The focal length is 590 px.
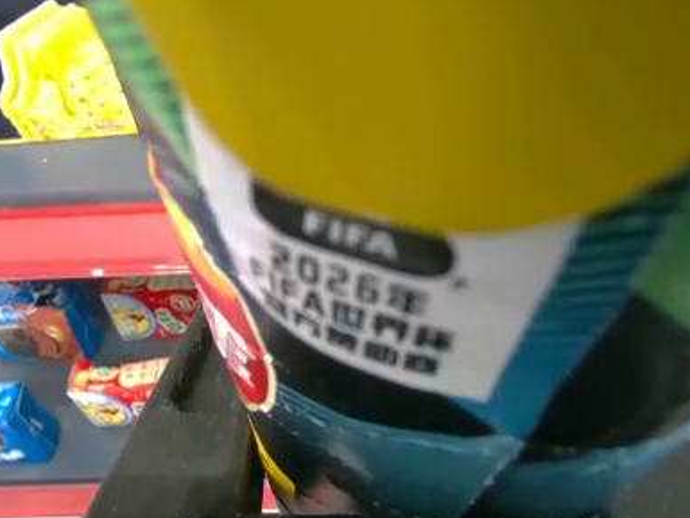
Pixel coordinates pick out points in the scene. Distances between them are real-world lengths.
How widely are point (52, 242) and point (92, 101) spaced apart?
0.264ft

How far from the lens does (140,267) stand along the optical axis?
1.062ft

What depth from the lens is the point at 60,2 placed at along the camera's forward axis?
0.283 m

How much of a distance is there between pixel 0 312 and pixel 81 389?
0.139 meters

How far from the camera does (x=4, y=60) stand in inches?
11.89

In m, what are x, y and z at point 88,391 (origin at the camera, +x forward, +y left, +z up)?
(0.599, 0.263, -0.136)

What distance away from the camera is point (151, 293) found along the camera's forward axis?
25.51 inches

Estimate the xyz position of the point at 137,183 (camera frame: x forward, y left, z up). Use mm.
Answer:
(315, 111, 40)

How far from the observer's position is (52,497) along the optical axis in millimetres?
621

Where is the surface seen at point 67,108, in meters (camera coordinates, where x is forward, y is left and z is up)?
(0.325, 0.154, 0.083)

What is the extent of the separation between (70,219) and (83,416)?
0.425 meters

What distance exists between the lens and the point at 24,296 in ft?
2.067

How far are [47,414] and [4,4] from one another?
0.479 m

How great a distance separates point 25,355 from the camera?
0.694 metres

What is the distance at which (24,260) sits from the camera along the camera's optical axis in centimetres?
31.9

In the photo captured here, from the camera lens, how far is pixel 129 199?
309mm

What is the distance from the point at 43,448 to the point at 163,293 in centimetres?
20.6

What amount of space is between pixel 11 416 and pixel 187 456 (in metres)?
0.604
